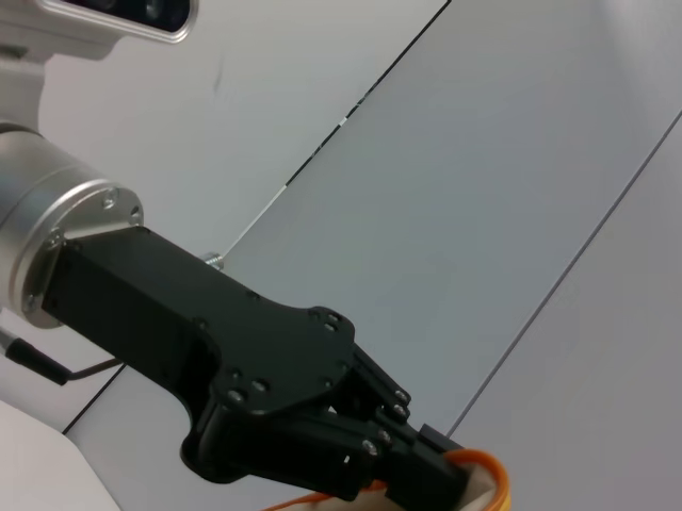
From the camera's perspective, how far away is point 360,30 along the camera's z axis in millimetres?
882

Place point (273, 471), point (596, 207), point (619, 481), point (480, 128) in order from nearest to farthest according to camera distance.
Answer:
point (273, 471)
point (619, 481)
point (596, 207)
point (480, 128)

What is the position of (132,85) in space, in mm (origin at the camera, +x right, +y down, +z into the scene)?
(-230, -183, 695)

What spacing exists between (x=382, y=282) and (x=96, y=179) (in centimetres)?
55.0

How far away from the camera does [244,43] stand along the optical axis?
768 mm

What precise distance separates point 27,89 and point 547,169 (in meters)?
0.616

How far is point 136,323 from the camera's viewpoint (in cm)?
17.3

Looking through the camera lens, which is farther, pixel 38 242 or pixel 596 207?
pixel 596 207

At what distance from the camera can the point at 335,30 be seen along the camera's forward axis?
0.852 m

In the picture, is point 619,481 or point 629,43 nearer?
point 619,481

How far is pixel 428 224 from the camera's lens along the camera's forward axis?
2.448ft

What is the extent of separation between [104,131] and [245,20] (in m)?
0.211

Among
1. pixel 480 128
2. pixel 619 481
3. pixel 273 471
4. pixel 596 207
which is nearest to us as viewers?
pixel 273 471

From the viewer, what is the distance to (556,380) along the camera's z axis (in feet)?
1.938

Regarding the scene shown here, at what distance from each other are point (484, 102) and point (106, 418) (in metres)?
0.598

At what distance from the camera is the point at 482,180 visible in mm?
755

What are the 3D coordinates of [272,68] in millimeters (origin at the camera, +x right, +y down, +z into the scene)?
(-94, -235, 806)

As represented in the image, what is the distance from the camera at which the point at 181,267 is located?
0.189 m

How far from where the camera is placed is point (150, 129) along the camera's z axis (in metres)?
0.724

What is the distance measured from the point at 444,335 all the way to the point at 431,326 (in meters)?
0.019

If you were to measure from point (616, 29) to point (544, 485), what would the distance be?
1.852 feet

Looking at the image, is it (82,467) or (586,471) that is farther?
(82,467)

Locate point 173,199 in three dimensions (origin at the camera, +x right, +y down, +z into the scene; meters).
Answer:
(-0.208, -0.068, 0.770)
